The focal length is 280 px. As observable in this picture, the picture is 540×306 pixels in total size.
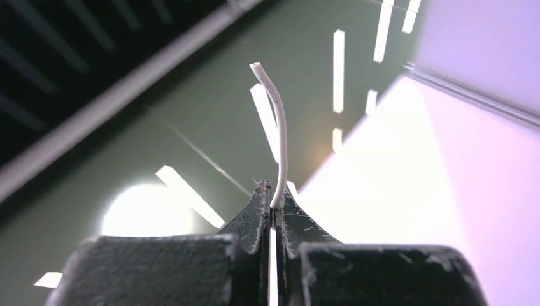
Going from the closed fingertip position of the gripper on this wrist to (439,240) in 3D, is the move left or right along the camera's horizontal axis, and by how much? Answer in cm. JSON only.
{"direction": "right", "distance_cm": 40.3}

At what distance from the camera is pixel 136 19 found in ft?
3.48

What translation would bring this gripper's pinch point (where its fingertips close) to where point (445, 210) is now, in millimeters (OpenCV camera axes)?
(437, 128, 548)

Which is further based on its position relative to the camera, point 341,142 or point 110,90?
point 110,90

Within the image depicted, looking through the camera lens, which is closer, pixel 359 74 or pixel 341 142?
pixel 341 142

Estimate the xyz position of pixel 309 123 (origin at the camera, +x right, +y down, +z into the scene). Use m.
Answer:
(0.126, -0.106, 0.987)

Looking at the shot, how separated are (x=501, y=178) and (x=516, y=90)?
25.6 centimetres

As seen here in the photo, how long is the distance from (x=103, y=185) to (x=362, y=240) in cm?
86.0

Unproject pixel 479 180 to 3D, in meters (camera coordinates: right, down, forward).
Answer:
(0.541, 0.073, 0.719)

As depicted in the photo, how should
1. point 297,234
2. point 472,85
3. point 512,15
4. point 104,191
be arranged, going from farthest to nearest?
point 104,191 > point 472,85 > point 512,15 > point 297,234

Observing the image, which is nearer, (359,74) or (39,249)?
(39,249)

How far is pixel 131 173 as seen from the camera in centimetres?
95.7

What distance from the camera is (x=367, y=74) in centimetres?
106.3

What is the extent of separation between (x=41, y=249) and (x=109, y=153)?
363 millimetres

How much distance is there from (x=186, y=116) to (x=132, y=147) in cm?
23.2

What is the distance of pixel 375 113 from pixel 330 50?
1.446 feet

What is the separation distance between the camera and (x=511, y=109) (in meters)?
0.80

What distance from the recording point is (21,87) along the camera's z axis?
2.929ft

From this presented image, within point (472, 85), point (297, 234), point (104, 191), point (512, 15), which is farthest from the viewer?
point (104, 191)

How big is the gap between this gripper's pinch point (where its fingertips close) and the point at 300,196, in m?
0.66

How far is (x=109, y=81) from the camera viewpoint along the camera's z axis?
1.08 meters

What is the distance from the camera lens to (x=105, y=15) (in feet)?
3.22

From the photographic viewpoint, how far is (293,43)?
1250 millimetres

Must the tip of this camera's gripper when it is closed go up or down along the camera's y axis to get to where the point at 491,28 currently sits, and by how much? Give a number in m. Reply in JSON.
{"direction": "up", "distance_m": 0.336}

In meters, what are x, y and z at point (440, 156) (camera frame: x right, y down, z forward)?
(0.472, 0.010, 0.774)

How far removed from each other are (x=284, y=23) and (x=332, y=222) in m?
1.02

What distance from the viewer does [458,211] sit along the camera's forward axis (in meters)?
0.69
